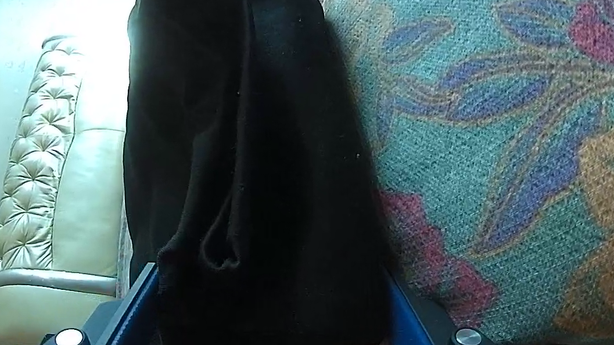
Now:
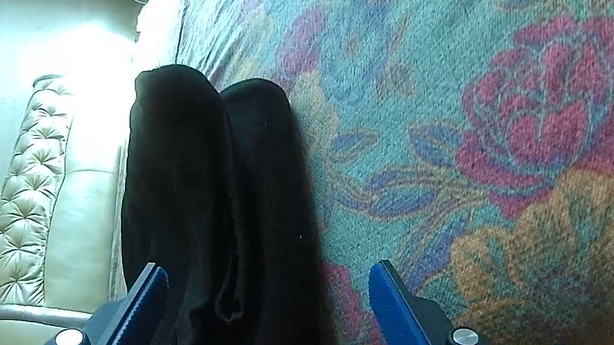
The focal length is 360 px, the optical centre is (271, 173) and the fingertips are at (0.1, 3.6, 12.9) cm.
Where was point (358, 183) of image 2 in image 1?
[428, 82]
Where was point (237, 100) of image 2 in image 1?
out of view
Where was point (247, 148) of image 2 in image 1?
[276, 48]
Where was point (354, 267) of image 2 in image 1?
[429, 194]
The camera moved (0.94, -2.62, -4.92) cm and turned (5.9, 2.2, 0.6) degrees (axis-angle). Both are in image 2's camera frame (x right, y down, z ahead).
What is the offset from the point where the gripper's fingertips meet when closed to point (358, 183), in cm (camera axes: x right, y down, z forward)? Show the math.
In image 1: (428, 82)
Lens distortion: too large to triangulate
Depth by eye ≈ 17.2 cm
Right of the camera = (x − centre x) × depth ÷ focal length = (358 − 271) × 17.2 ÷ 360 = 4.2 cm
Down from the camera = (y − centre y) × depth ÷ focal length = (183 − 173) × 17.2 ÷ 360 = 0.5 cm
From the fingertips = (right, down, depth) − fingertips = (4.2, 0.5, 17.2) − (0.1, 3.6, 12.9) = (4.1, -3.1, 4.3) cm
Between the fingers? no
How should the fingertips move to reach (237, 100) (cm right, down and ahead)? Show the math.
In image 1: out of view, so can't triangulate
Depth by eye ≈ 22.9 cm
Right of the camera = (x − centre x) × depth ÷ focal length = (237 − 271) × 22.9 ÷ 360 = -2.2 cm
Down from the camera = (y − centre y) × depth ÷ focal length = (100 − 173) × 22.9 ÷ 360 = -4.6 cm
From the fingertips = (right, down, depth) − fingertips = (-2.2, -4.6, 22.9) − (0.1, 3.6, 12.9) = (-2.3, -8.2, 10.0) cm
Between the fingers? no
